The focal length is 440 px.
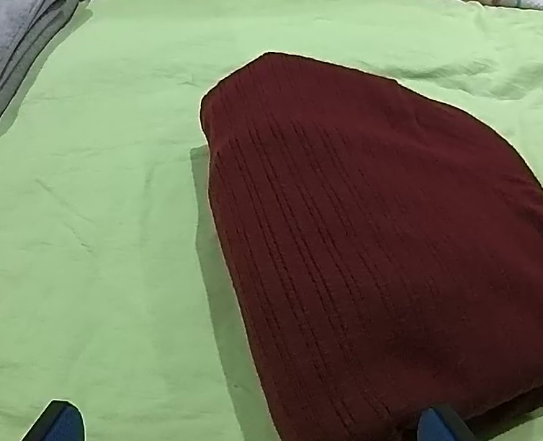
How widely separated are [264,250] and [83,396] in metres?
0.130

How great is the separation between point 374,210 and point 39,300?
21.4cm

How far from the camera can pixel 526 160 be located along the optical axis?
0.368m

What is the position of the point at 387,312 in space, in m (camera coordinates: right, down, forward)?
(0.049, 0.037, 0.178)

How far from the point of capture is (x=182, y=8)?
1.654ft

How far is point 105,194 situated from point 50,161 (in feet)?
0.266

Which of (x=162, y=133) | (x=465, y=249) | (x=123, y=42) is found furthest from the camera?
(x=123, y=42)

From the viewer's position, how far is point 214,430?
0.681ft

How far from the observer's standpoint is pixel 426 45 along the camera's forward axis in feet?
1.537

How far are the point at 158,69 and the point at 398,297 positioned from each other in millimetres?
356

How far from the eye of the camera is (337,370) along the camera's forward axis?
0.167m

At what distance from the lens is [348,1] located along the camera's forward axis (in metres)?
0.519

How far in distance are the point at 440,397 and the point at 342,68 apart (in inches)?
9.79

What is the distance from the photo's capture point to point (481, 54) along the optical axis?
0.467 meters

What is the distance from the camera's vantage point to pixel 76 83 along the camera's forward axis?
426 mm

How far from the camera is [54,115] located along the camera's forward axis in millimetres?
400

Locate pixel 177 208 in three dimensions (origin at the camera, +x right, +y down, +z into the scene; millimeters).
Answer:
(-67, -9, 313)

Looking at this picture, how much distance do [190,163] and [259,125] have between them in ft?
0.327

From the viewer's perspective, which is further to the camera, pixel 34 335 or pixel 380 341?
pixel 34 335

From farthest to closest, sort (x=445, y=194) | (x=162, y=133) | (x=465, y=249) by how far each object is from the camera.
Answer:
(x=162, y=133) → (x=445, y=194) → (x=465, y=249)

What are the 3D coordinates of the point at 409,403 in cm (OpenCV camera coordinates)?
(5.5, 6.9, 15.7)

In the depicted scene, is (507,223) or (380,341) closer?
(380,341)

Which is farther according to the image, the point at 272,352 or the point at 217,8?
the point at 217,8
